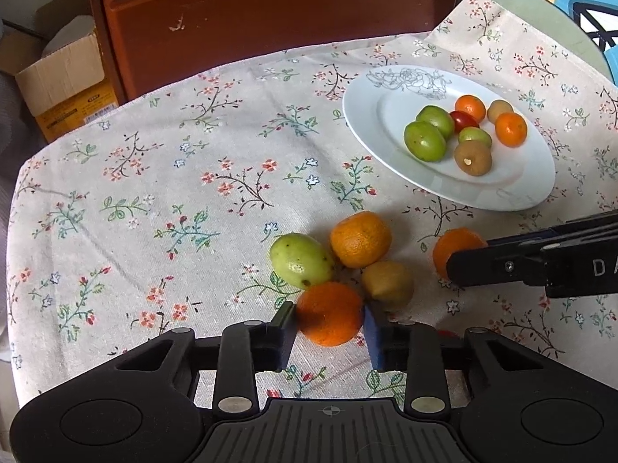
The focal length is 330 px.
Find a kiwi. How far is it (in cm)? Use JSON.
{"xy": [386, 282], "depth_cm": 16.2}
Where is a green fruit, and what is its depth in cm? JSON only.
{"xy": [300, 259], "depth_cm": 16.4}
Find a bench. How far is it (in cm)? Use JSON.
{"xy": [164, 189], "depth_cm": 21.2}
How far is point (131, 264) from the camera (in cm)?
17.6
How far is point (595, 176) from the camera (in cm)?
27.1
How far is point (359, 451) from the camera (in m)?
0.05
